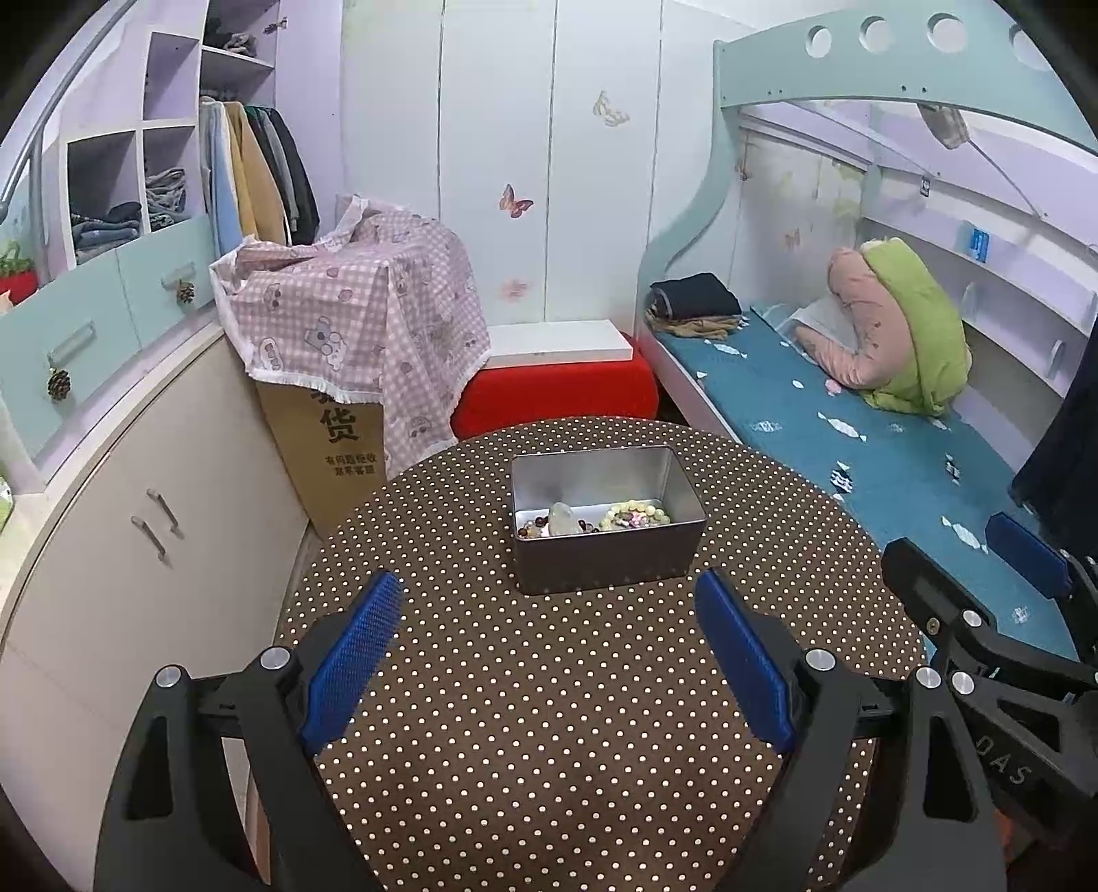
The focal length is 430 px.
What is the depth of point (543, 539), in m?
0.288
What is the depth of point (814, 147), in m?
1.197
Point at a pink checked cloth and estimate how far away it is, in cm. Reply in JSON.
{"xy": [344, 321], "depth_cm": 81.1}
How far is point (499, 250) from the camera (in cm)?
147.6
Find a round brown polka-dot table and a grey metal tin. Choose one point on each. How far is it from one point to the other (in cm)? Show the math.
Round brown polka-dot table: at (550, 722), depth ≈ 24.5 cm
Grey metal tin: at (607, 550), depth ≈ 30.3 cm
Difference across the image ≈ 11.7 cm
Depth difference = 30.3 − 24.5 = 5.8 cm
Total distance = √(difference across the image² + depth difference²) = √(11.7² + 5.8²) = 13.1 cm
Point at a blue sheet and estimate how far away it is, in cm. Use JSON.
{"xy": [859, 438], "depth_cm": 99.7}
